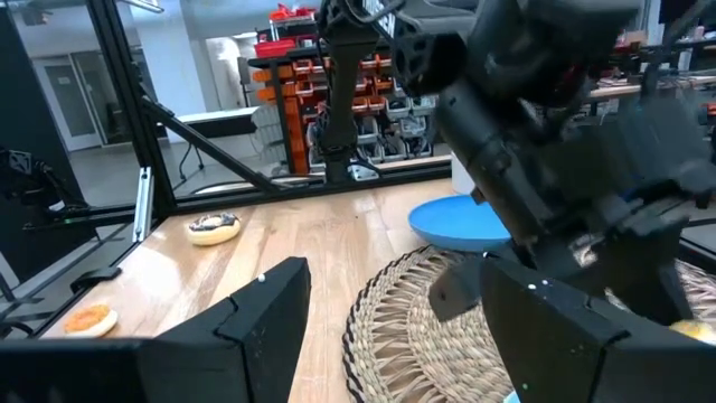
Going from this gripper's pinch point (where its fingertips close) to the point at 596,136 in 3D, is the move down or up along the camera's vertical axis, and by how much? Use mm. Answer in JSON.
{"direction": "up", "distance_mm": 50}

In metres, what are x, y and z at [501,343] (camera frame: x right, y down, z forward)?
(0.036, 0.035, 0.091)

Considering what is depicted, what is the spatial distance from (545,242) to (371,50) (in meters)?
0.406

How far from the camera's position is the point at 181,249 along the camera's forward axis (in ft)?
1.917

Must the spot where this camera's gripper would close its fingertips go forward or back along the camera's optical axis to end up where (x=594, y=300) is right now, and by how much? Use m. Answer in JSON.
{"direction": "back", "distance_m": 0.036}

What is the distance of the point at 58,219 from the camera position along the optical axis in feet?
2.438

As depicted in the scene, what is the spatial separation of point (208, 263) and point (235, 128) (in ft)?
14.438

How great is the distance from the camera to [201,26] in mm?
4568

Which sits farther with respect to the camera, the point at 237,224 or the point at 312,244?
the point at 237,224

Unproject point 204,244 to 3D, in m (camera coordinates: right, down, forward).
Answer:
(-0.250, 0.065, 0.581)

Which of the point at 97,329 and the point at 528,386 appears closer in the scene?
the point at 528,386

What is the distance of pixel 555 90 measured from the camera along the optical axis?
19.0 cm

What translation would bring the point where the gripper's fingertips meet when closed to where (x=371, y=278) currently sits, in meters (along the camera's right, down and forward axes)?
(0.004, 0.069, 0.321)

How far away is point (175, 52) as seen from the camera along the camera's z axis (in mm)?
4646

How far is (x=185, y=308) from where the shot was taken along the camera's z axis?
423 millimetres

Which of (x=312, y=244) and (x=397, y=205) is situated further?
(x=397, y=205)

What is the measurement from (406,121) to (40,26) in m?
4.282

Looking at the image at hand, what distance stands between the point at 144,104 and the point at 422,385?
673 millimetres

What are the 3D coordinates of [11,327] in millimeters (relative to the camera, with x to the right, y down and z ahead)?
(-391, 138, 404)

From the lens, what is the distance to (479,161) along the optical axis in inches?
8.60

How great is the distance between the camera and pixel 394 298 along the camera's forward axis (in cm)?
38.6

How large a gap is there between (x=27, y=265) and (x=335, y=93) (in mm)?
3208

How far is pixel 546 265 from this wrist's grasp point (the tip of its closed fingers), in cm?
12.6

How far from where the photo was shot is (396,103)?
2.285m

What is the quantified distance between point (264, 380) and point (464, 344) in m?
0.281

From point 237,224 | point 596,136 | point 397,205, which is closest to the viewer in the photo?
point 596,136

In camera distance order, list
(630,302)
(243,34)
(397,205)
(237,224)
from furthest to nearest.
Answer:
(243,34) > (397,205) > (237,224) > (630,302)
